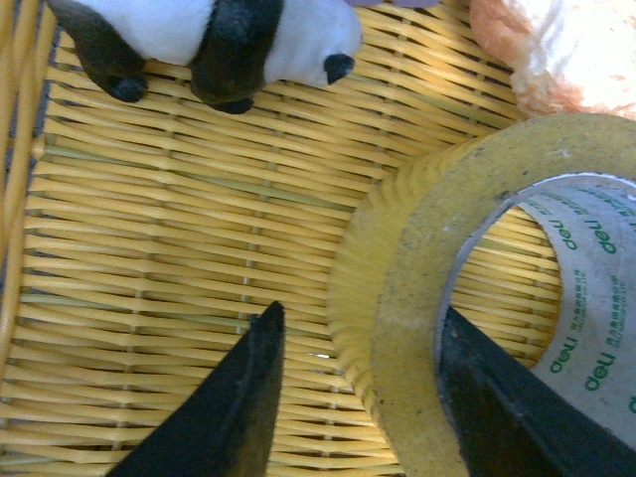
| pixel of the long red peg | Long red peg not found |
| panda toy pixel | column 179, row 30 |
| the spot at pixel column 323, row 158 depth estimate (mm) | 134 |
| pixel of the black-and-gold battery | Not in the image |
| depth of the spot at pixel column 378, row 64 (mm) | 135 |
